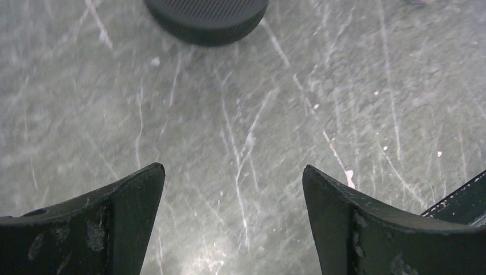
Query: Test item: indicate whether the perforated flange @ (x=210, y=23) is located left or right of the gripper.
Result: left
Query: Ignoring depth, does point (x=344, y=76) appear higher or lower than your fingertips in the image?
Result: higher
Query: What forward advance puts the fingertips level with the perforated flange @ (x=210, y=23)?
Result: ~0.232 metres
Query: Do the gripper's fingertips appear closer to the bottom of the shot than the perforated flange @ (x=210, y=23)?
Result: yes
